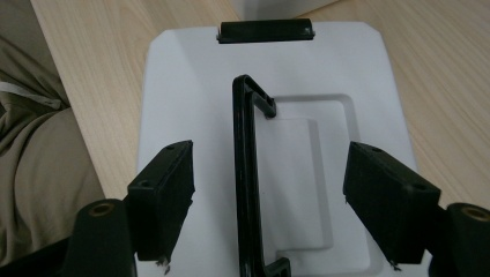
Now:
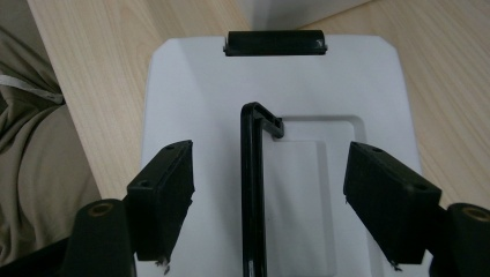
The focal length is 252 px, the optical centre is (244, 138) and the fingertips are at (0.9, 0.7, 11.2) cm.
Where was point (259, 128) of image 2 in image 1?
[250, 101]
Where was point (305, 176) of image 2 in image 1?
[299, 152]
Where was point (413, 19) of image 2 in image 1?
[395, 9]
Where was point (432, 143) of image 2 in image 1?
[422, 123]
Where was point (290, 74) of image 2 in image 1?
[281, 58]
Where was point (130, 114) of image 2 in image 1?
[128, 104]
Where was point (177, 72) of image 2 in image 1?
[173, 60]
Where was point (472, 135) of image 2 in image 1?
[459, 114]
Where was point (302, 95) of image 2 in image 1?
[292, 77]
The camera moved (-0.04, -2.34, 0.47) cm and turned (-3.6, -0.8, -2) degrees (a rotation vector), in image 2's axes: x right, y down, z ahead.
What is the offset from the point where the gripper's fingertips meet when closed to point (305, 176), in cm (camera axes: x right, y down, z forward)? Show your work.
Same point in image 1: (299, 152)
Lens distortion: small
Corrected for the turn = (299, 152) rotated by (3.6, 0.8, 2) degrees = (302, 138)
Shift in y = 138 - 176 = -38 px
Pixels from centre = 138 - 138 = 0 px
Depth = (focal length * move down - pixels from centre * move ahead) / shift = (252 * (-2.34) - 0 * 0.47) / (-38) = (-589.68 - 0) / (-38) = -589.68 / (-38) = 15.5 cm
Right of the camera = (x - centre x) * depth / focal length = (305 - 244) * 15.5 / 252 = 3.8 cm
Down from the camera = (y - centre y) * depth / focal length = (176 - 138) * 15.5 / 252 = 2.3 cm
From the fingertips = (right, down, depth) - fingertips = (3.8, 2.3, 15.5) - (0.9, 0.7, 11.2) = (2.9, 1.6, 4.3) cm
Would closing now pinch that exact spot? no
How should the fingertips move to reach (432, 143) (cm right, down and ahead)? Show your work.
Same point in image 1: (422, 123)
Lens distortion: small
Corrected for the turn = (422, 123) rotated by (3.6, 0.8, 2) degrees = (429, 113)
Shift in y = 113 - 143 = -30 px
Pixels from centre = 113 - 138 = -25 px
Depth = (focal length * move down - pixels from centre * move ahead) / shift = (252 * (-2.34) - (-25) * 0.47) / (-30) = (-589.68 - (-11.75)) / (-30) = -577.93 / (-30) = 19.3 cm
Right of the camera ~ 14.6 cm
Down from the camera ~ 0.4 cm
From the fingertips = (right, down, depth) - fingertips = (14.6, 0.4, 19.3) - (0.9, 0.7, 11.2) = (13.7, -0.3, 8.1) cm
Would closing now pinch that exact spot? no
